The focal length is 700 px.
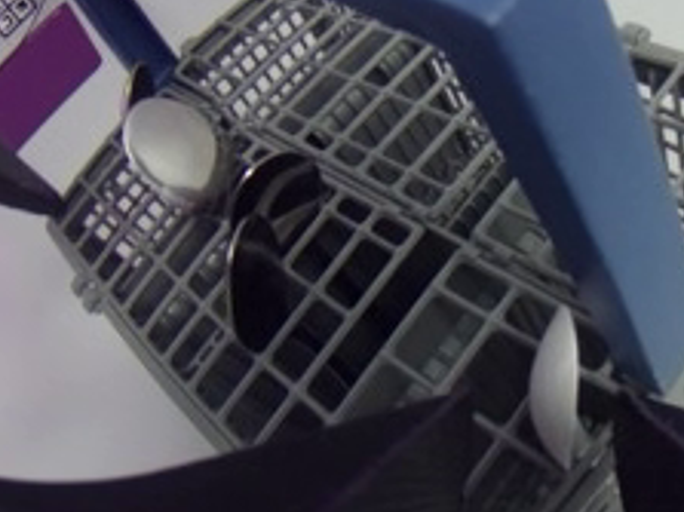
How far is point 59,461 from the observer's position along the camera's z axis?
0.368 m

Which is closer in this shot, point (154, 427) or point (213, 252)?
point (213, 252)

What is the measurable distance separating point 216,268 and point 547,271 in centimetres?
9.8

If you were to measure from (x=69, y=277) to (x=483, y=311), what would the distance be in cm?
37.2

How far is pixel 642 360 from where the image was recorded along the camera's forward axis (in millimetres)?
108

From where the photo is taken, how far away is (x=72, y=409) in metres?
0.382

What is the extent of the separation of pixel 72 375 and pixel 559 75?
389 millimetres

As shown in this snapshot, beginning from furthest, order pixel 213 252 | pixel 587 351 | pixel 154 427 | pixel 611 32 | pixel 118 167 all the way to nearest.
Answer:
pixel 154 427
pixel 118 167
pixel 213 252
pixel 587 351
pixel 611 32

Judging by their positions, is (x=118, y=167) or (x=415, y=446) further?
(x=118, y=167)

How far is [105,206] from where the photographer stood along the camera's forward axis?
0.790 ft

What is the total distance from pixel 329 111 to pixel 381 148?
2.9 centimetres

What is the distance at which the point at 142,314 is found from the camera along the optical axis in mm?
204

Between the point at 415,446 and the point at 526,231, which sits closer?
the point at 415,446

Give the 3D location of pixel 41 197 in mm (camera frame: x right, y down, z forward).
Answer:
(-63, -11, 136)

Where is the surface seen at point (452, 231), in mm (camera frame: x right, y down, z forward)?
(26, -6, 161)

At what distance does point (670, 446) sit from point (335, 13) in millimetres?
197

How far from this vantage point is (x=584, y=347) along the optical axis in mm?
131

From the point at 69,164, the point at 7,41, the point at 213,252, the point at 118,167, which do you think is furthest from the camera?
the point at 7,41

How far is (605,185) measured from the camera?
8.1 cm

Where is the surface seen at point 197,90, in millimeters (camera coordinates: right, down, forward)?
(-55, -59, 248)

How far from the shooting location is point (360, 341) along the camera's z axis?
16.3cm

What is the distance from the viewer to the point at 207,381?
0.585 ft

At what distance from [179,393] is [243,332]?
2.6cm
